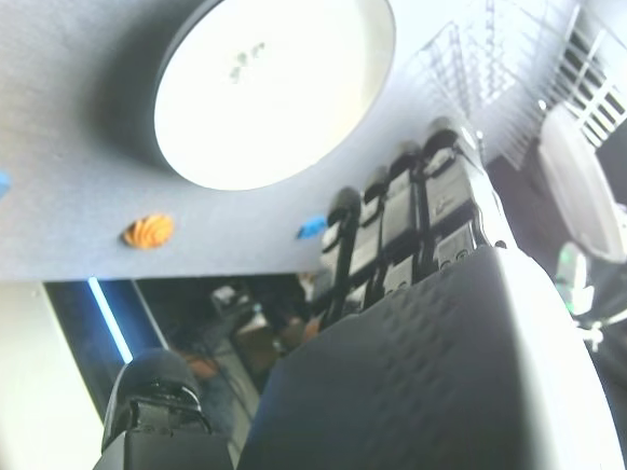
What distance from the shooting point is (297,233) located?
22.83 inches

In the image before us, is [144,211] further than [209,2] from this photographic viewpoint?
Yes

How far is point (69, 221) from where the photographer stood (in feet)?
0.947

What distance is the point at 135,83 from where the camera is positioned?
0.738 ft

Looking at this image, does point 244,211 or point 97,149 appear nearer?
point 97,149

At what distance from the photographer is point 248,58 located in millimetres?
245

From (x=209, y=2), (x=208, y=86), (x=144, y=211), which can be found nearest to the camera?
(x=209, y=2)

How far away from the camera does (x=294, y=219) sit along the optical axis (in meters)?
0.524

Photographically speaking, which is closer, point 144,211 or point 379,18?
point 379,18

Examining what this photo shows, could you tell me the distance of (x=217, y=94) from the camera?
25.2 cm

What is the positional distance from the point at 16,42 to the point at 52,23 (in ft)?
0.059

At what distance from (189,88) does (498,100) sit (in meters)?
0.529

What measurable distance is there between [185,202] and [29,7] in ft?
0.641

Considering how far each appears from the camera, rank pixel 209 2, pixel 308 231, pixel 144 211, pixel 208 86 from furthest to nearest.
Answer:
pixel 308 231 → pixel 144 211 → pixel 208 86 → pixel 209 2

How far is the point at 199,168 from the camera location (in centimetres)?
27.2

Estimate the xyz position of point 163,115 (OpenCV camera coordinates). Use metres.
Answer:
(-0.086, -0.068, 0.218)

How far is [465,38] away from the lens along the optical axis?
376mm

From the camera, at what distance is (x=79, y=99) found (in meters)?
0.214

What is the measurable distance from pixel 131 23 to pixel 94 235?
0.612 feet

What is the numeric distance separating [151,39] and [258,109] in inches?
3.44

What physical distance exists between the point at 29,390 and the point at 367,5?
597mm

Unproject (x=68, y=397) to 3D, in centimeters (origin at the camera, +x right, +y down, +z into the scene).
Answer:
(-33.4, 22.2, 50.0)

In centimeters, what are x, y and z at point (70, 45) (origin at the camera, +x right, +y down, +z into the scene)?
(-11.9, -9.3, 18.9)
